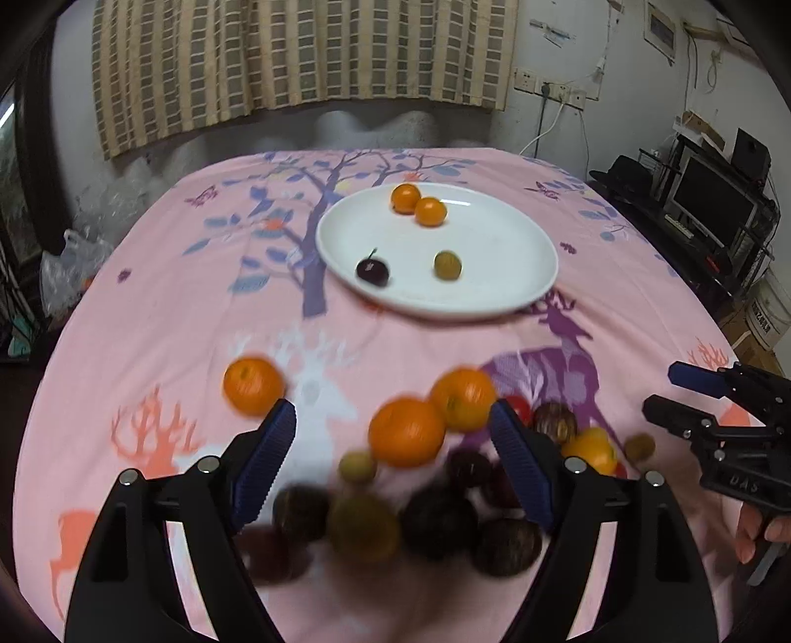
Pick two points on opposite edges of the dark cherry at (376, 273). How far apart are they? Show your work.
Real size ≈ 3.0 cm
Endpoints: (363, 258), (386, 284)
Size in the image = √((386 − 363)² + (284 − 258)²) = 35 px
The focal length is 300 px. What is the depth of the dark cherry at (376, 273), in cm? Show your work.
Depth = focal length × real size / size in the image = 300 × 3.0 / 35 = 25.7 cm
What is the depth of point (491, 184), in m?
0.469
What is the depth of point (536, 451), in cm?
7.7
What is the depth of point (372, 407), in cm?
20.1
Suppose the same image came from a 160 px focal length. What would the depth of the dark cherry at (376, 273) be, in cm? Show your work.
Depth = focal length × real size / size in the image = 160 × 3.0 / 35 = 13.7 cm
